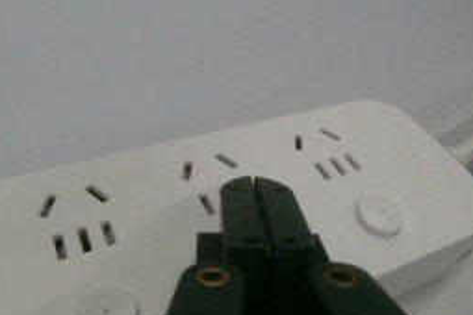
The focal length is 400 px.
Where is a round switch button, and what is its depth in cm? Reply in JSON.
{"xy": [379, 215], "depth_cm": 12.3}
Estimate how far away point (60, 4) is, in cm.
24.6
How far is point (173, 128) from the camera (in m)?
0.186
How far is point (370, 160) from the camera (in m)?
0.141
